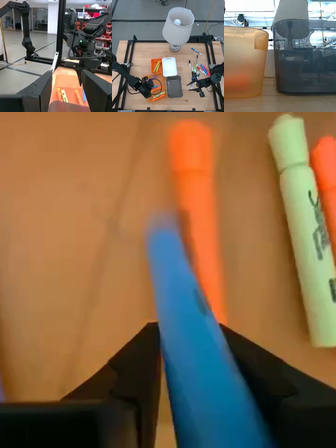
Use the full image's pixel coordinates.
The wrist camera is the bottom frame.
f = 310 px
Lateral shift needed to align the end effector with the blue marker at x=198, y=362, in cm?
Answer: 0.1 centimeters to the right
